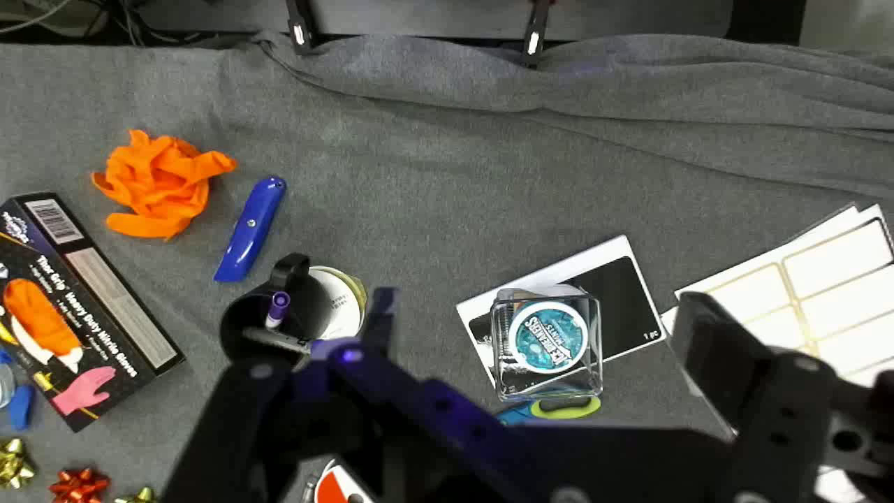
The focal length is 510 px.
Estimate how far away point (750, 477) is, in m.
0.07
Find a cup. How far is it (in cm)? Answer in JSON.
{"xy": [237, 315], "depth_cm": 48.2}
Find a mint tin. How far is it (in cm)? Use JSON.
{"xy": [548, 338], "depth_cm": 50.1}
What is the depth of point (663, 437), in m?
0.09
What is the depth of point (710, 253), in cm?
55.5
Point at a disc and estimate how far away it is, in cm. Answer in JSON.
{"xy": [341, 304], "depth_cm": 56.1}
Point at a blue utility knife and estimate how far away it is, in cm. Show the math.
Location: (251, 228)
Opposite edges: (229, 282), (273, 177)
Apparent span = √((273 - 229)² + (282 - 177)²) = 114 px
True span ≈ 13.4 cm
Depth = focal length × true span / apparent span = 510 × 13.4 / 114 = 59.9 cm
